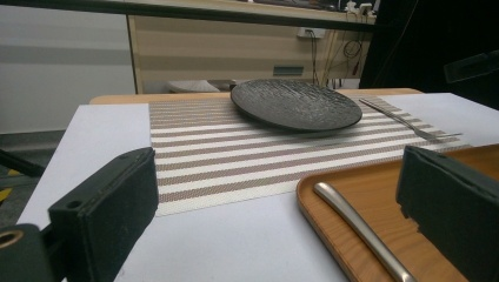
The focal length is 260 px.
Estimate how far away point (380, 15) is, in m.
1.360
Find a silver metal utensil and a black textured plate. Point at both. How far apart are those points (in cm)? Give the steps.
Silver metal utensil: pixel (325, 190), depth ≈ 24.1 cm
Black textured plate: pixel (297, 105), depth ≈ 43.0 cm
Gap in the image plane ≈ 10.8 cm
Depth gap = 43.0 - 24.1 = 18.9 cm
Total distance = √(gap in the image plane² + depth gap²) = √(10.8² + 18.9²) = 21.8 cm
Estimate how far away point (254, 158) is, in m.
0.292
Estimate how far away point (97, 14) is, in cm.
110.8
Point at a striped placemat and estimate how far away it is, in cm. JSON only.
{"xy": [231, 160], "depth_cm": 28.3}
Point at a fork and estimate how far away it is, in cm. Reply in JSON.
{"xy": [423, 134], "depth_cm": 39.7}
